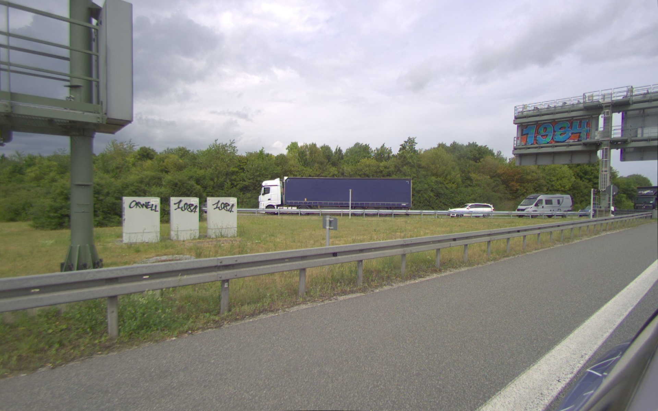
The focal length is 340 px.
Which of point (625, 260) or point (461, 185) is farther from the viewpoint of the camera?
point (461, 185)

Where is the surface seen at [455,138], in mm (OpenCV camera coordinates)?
(26434, -12117, 68451)

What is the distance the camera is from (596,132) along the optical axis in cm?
3158

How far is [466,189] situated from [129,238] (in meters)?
40.5

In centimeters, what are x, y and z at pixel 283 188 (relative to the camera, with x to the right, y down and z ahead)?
(-441, -137, 3701)

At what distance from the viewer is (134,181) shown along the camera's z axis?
958 inches

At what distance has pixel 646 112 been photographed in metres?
29.3

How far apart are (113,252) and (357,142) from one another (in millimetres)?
55555

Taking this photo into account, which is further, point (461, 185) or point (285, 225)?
point (461, 185)

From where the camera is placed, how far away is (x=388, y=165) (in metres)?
47.7

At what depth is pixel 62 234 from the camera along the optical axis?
55.0ft

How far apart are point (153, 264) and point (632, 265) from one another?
11.4 m

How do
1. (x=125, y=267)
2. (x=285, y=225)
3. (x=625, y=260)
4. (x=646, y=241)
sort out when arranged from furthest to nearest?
1. (x=285, y=225)
2. (x=646, y=241)
3. (x=625, y=260)
4. (x=125, y=267)

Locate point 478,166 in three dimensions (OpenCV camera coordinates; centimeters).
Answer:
(2262, -495, 5007)

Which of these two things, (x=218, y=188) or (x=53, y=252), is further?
(x=218, y=188)

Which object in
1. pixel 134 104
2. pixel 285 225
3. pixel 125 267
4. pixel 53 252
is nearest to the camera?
pixel 134 104

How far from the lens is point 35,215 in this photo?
20.5 meters

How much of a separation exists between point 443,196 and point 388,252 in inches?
1549

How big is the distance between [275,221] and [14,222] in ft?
67.4

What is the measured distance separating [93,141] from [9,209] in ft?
106

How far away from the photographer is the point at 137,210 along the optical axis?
1379 cm

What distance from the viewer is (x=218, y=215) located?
626 inches

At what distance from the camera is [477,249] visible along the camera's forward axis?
10.4 metres
